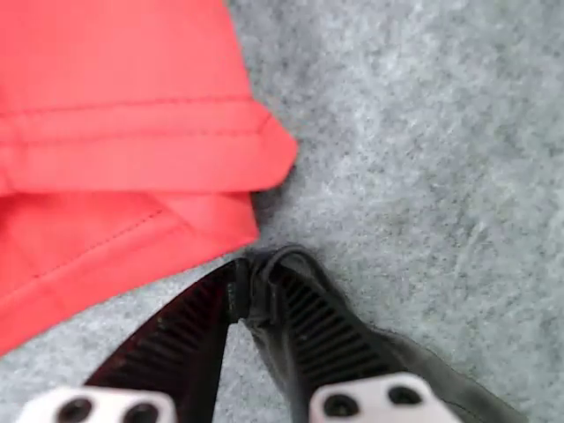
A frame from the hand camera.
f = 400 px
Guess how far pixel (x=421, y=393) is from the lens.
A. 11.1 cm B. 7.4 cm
B. 7.4 cm
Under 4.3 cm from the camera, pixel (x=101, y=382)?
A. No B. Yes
A. No
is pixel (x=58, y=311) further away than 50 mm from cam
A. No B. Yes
B. Yes
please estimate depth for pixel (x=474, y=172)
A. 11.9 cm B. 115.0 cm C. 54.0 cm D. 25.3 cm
A. 11.9 cm
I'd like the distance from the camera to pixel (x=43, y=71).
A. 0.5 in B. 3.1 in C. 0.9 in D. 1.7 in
B. 3.1 in
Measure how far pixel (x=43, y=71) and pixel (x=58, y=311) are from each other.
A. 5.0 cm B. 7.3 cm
B. 7.3 cm
